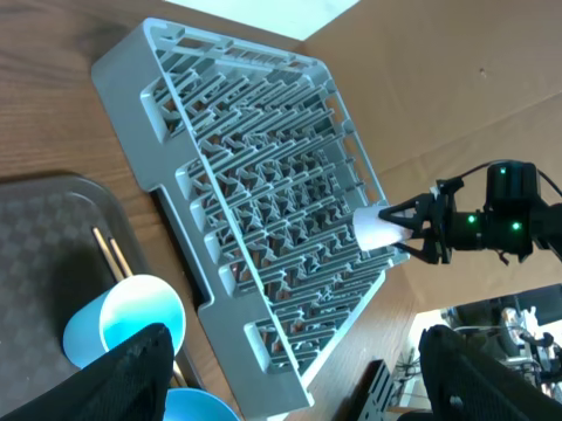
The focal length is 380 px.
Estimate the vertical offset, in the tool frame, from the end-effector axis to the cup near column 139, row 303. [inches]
5.7 in down
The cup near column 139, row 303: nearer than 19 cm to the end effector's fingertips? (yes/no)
no
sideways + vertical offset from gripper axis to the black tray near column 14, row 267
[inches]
9.4 in left and 4.3 in down
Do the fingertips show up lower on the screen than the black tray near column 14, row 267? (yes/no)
yes
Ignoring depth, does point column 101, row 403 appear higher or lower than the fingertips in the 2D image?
lower
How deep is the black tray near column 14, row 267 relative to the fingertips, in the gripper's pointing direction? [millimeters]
around 192 mm
